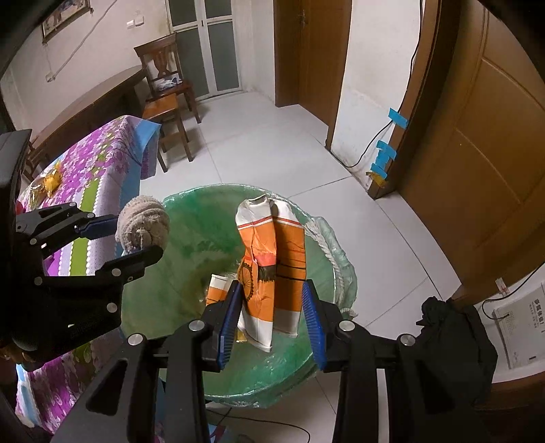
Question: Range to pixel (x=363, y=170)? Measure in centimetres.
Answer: It's 116.7 cm away.

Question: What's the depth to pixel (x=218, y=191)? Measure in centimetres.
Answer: 25.8 cm.

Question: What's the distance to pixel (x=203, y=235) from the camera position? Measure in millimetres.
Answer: 308 mm.

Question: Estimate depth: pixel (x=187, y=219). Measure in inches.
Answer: Maybe 10.7 in.

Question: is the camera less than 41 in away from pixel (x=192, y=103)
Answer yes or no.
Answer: No

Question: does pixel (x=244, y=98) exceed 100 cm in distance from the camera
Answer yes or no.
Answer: Yes

